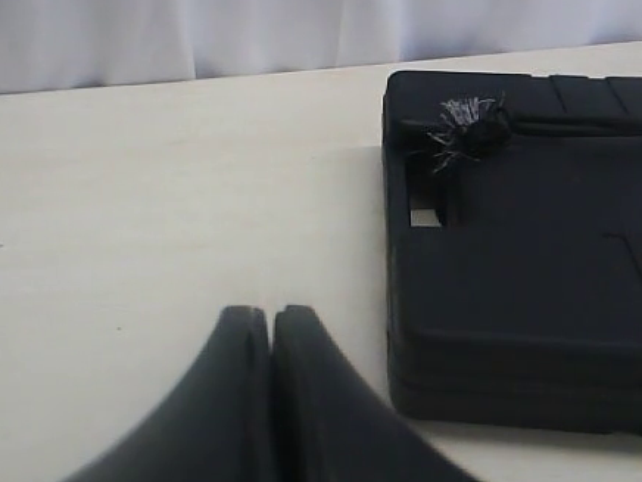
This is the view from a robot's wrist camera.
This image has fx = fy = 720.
Estimate the real-world distance between point (399, 323) and point (641, 105). Use millimetres.
Answer:
The distance is about 258 millimetres.
Quick one: depth of point (399, 323) (millimetres)?
Answer:
I'd estimate 335 millimetres.
I'm wondering how far point (6, 117) is from point (351, 269). Use millimetres.
Answer:
About 346 millimetres apart.
Looking at this photo, what's the depth of point (6, 117) (millimetres)?
Answer:
That's 598 millimetres.
Under 800 millimetres from the camera, point (547, 448)?
Answer:
Yes
How far does the camera sit from point (452, 148) (millimetres)?
Answer:
437 millimetres or so.
What's the distance to point (523, 248) from the camera position (millimetres)?
Answer:
Somewhere near 368 millimetres.
